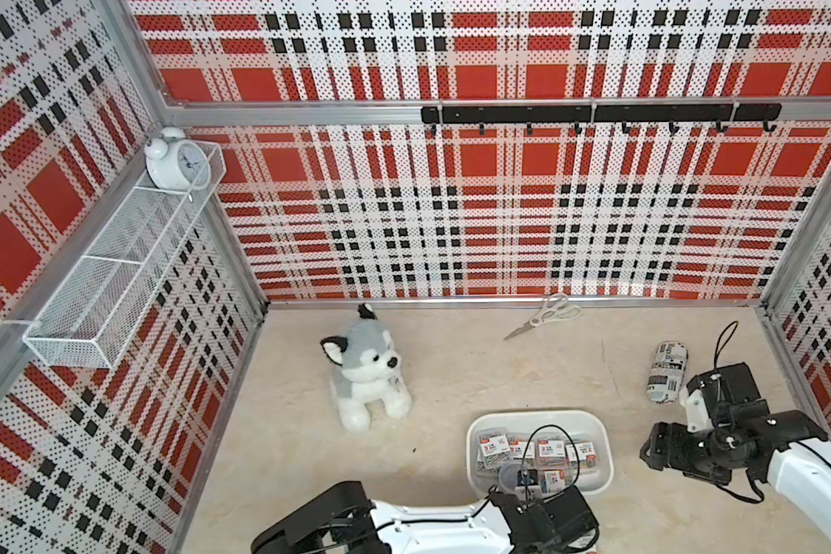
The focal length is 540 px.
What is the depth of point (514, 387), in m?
1.091
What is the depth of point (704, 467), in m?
0.725
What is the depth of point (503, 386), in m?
1.090
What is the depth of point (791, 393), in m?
1.102
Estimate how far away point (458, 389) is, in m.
1.090
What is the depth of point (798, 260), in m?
1.146
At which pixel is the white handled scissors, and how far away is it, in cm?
(556, 306), 122.6 cm
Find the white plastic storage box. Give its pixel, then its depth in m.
(568, 450), 0.969 m
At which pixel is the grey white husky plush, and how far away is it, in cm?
(365, 376), 91.7 cm
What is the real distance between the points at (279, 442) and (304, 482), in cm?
10.6
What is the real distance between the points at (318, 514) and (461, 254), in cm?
81.3
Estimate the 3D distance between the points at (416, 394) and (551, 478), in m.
0.320
